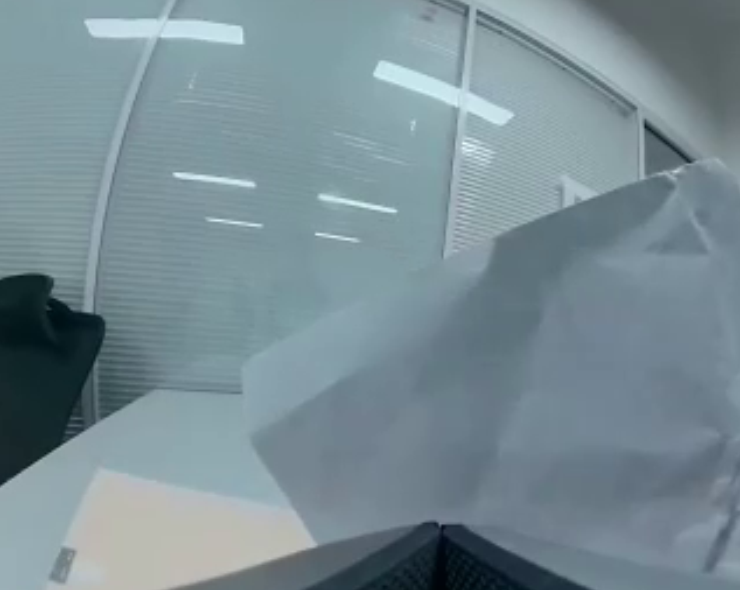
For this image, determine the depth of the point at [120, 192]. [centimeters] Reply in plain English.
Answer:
Measured from the camera, the point at [120, 192] is 98.2 cm away.
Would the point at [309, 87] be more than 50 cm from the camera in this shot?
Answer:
yep
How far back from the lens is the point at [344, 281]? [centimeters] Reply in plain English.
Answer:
The camera's distance to the point at [344, 281] comes out to 112.4 cm.
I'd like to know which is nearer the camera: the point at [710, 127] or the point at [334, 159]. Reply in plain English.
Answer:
Of the point at [710, 127] and the point at [334, 159], the camera is closer to the point at [334, 159].
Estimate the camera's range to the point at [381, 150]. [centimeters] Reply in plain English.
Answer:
The camera sees the point at [381, 150] at a depth of 118.6 cm.
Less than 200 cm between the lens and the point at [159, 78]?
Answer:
yep
